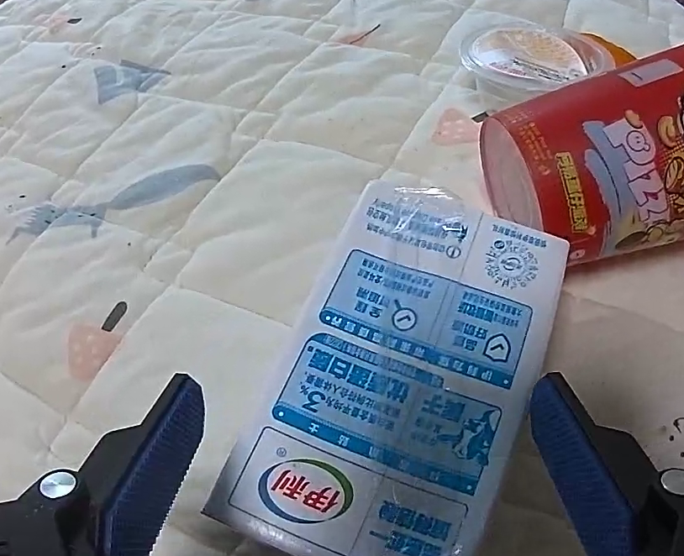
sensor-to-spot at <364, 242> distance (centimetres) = 14
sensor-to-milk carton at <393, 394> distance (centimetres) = 12
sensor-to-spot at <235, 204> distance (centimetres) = 20
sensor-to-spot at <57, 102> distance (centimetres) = 25
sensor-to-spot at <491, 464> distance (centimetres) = 11
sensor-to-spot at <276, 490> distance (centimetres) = 11
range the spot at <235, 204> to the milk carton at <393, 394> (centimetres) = 12
